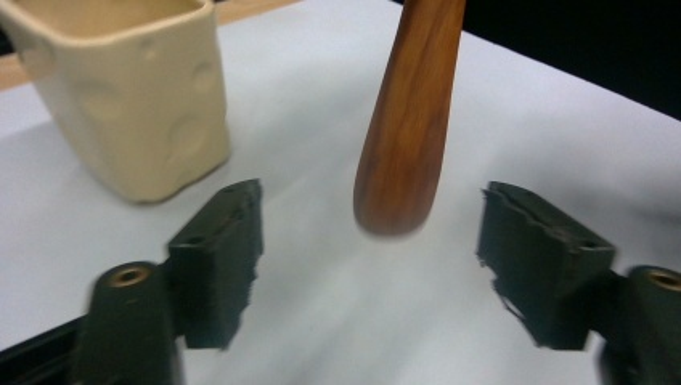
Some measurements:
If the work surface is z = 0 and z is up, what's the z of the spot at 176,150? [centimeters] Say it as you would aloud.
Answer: four centimetres
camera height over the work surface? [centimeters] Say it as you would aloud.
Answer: nineteen centimetres
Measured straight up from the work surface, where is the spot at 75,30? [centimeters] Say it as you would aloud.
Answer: nine centimetres
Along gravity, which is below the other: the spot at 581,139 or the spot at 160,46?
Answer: the spot at 581,139
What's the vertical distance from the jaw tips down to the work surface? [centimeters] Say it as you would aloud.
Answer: ten centimetres
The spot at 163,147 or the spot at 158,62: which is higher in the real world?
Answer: the spot at 158,62
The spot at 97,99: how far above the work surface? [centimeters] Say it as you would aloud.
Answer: nine centimetres
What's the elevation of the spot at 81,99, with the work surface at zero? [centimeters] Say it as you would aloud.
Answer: eight centimetres
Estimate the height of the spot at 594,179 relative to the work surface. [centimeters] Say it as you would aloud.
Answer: zero centimetres
